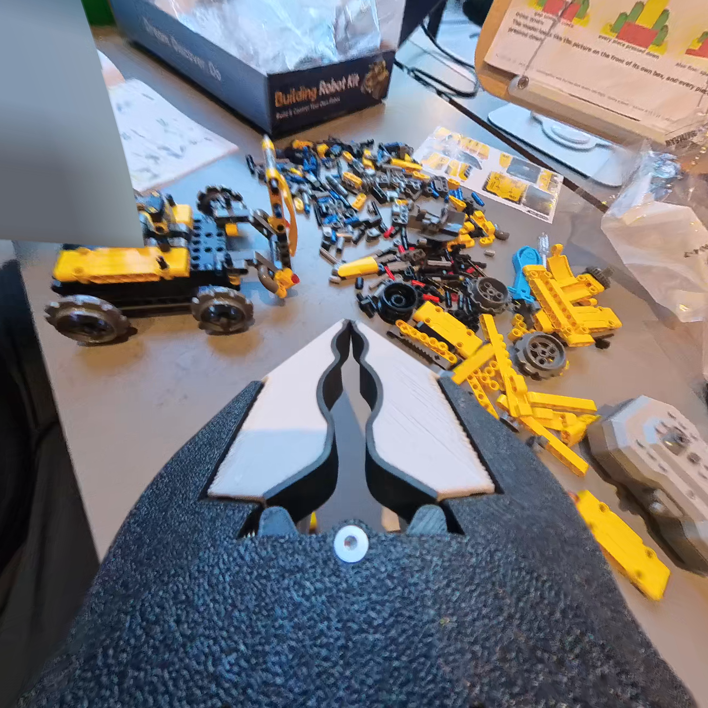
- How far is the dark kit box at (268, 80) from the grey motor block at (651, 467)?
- 45.7cm
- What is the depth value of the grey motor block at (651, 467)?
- 18.0cm
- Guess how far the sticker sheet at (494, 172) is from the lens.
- 39.4cm
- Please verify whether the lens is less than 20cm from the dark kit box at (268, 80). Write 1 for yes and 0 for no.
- 0
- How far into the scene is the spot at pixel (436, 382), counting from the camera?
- 9.6cm
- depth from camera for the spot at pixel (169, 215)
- 20.6cm
